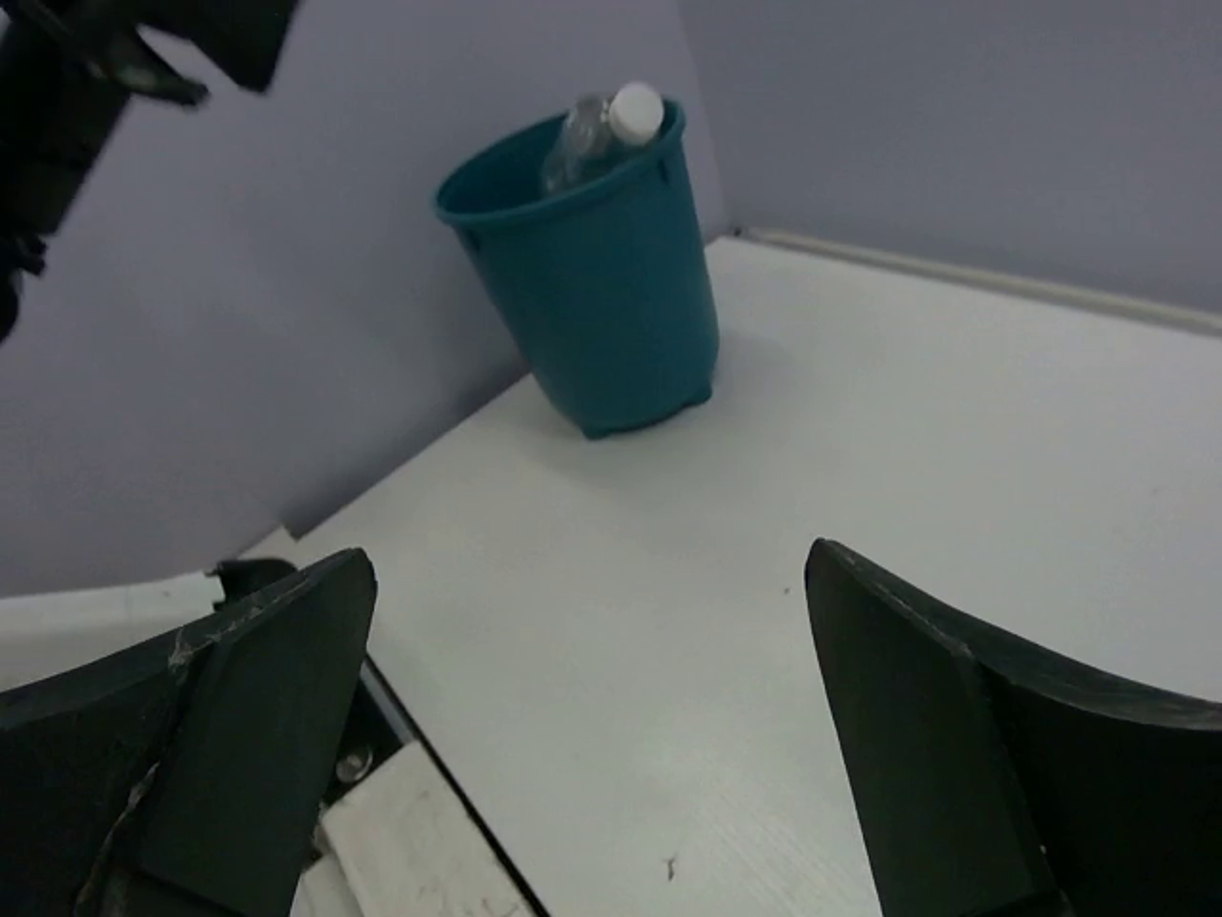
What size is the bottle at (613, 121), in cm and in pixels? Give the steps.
Physical span ≈ 12.5 cm
Opposite edges: (542, 171), (657, 91)
Apparent span = √((657 − 542)² + (171 − 91)²) = 140 px
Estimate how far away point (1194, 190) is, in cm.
61.9
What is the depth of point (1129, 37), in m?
0.586
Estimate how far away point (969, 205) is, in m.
0.787
